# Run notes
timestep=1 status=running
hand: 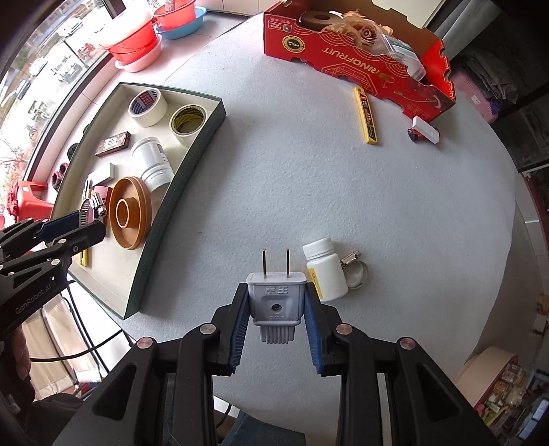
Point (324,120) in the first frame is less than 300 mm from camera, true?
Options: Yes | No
Yes
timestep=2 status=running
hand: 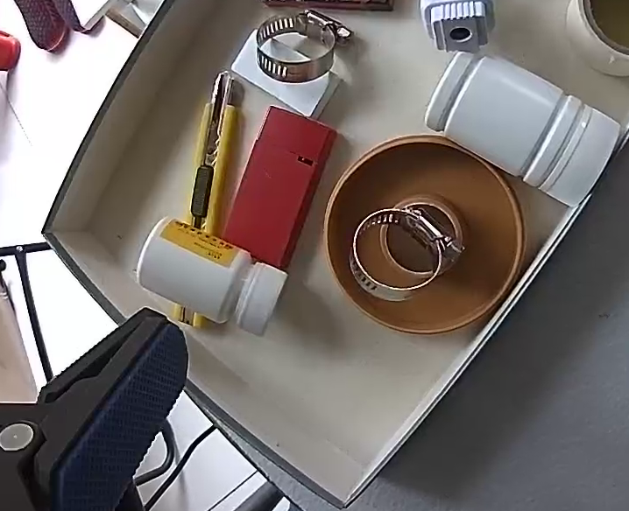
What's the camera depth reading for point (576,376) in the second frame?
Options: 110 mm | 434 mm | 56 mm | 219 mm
219 mm
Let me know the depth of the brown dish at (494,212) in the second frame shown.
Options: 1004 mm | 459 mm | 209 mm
209 mm
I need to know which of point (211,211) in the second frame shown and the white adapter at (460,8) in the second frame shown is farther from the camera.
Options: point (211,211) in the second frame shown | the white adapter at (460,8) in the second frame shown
point (211,211) in the second frame shown
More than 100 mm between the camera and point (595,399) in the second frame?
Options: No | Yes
Yes
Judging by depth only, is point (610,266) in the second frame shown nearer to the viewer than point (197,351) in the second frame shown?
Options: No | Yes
Yes
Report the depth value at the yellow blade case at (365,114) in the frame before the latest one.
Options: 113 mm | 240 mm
240 mm
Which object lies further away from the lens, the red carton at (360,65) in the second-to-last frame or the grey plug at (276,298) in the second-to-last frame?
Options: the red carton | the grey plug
the red carton
